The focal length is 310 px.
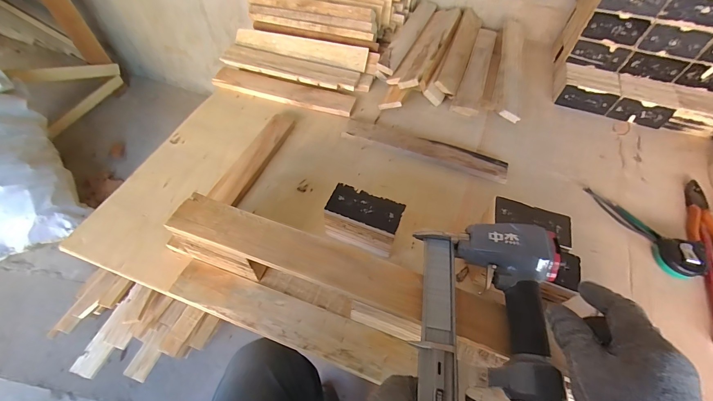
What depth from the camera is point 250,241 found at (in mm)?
407

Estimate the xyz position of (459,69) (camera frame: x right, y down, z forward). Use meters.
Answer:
(0.259, -0.328, 0.788)

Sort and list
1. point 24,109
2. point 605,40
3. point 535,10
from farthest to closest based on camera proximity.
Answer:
1. point 24,109
2. point 535,10
3. point 605,40

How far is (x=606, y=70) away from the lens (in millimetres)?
739

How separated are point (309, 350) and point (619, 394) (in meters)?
0.33

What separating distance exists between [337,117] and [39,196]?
1.17m

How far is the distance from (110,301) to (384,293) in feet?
3.25

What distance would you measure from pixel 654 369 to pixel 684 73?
0.81m

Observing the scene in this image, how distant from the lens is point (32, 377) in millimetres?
924

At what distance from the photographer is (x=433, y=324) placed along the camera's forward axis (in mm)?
349

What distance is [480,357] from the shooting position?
1.445ft

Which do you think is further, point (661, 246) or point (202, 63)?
point (202, 63)

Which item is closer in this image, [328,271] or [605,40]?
[328,271]

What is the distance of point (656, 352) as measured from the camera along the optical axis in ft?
0.75

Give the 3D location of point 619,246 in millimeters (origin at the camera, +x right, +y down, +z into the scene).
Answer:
(470, 82, 562)

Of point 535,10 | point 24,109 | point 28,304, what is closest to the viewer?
point 535,10

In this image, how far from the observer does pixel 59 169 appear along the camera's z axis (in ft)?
3.99

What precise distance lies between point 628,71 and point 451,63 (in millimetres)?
401

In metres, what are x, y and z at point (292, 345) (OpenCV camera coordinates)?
(-0.090, 0.203, 0.440)

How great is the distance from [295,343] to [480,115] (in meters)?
0.62

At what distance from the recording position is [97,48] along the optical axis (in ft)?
6.21

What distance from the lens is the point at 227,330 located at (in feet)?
3.22

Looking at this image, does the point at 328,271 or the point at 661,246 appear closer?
the point at 328,271
